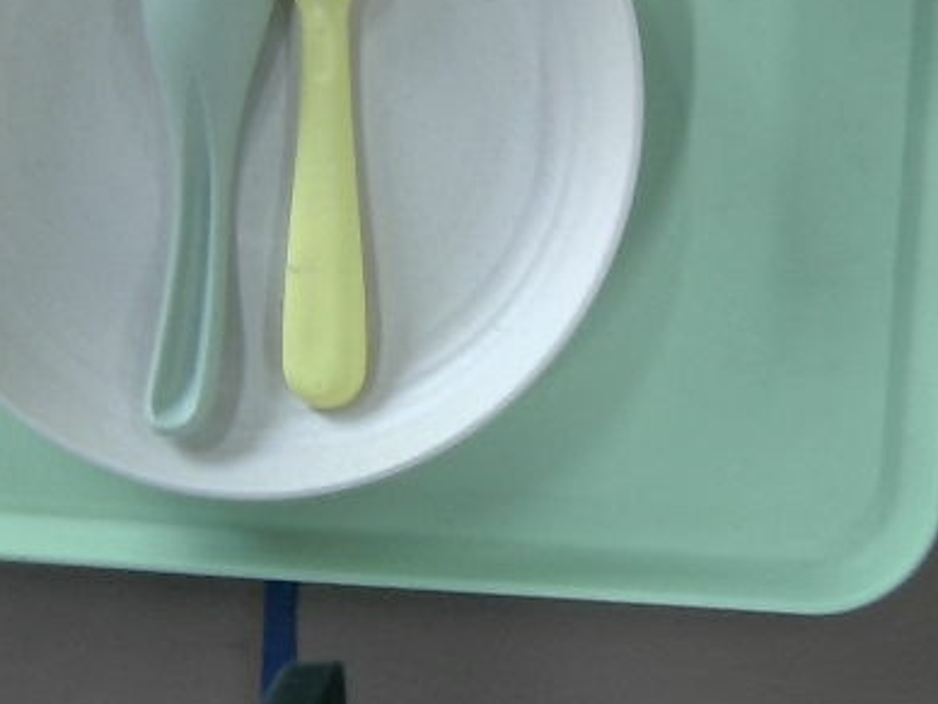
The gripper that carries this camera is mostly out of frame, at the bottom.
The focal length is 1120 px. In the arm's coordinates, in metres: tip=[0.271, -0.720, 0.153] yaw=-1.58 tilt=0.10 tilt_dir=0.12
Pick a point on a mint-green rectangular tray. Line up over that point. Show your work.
Mint-green rectangular tray: at (733, 443)
Spot straight below the gripper: (653, 485)
Gap right in the picture ≈ 0.022 m
Gap up in the picture ≈ 0.011 m
Picture right, in the arm's axes = (cos(yaw), sin(yaw)) = (cos(-1.58), sin(-1.58)) = (-0.009, -1.000)
Picture up, in the arm's axes = (-sin(yaw), cos(yaw)) = (1.000, -0.009)
Move = gap right · picture right + gap up · picture up = 0.022 · (-0.009, -1.000) + 0.011 · (1.000, -0.009) = (0.011, -0.022) m
New position = tip + move = (0.271, -0.720) + (0.011, -0.022) = (0.282, -0.742) m
Length of the move = √(0.011² + (-0.022)²) = 0.025 m
Lined up already (within 0.02 m)? 0.025 ≥ 0.02, so no
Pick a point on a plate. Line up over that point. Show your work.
Plate: at (8, 139)
Spot straight below the gripper: (653, 485)
Gap right in the picture ≈ -0.168 m
Gap up in the picture ≈ 0.096 m
Picture right, in the arm's axes = (cos(yaw), sin(yaw)) = (cos(-1.58), sin(-1.58)) = (-0.009, -1.000)
Picture up, in the arm's axes = (-sin(yaw), cos(yaw)) = (1.000, -0.009)
Move = gap right · picture right + gap up · picture up = -0.168 · (-0.009, -1.000) + 0.096 · (1.000, -0.009) = (0.098, 0.167) m
New position = tip + move = (0.271, -0.720) + (0.098, 0.167) = (0.369, -0.553) m
Length of the move = √(0.098² + 0.167²) = 0.194 m
Lined up already (within 0.02 m)? 0.194 ≥ 0.02, so no
